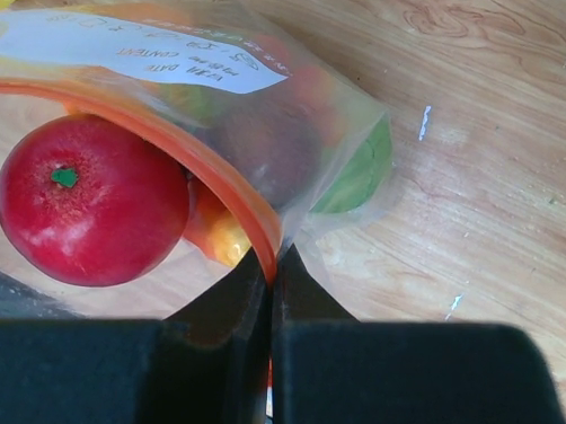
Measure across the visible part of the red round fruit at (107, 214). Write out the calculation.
Actual span ≈ 7.7 cm
Edges: (8, 156), (171, 251)
Span in pixels = sqrt((171 - 8)^2 + (251 - 156)^2) = 189 px
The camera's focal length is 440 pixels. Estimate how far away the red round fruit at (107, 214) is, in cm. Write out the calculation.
Distance = focal length * actual span / span in pixels = 440 * 7.7 / 189 = 17.9 cm
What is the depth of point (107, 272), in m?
0.18
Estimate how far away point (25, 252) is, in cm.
17.5
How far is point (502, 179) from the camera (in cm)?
32.0
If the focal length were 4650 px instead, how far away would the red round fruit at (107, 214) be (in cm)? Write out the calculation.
Distance = focal length * actual span / span in pixels = 4650 * 7.7 / 189 = 189.4 cm
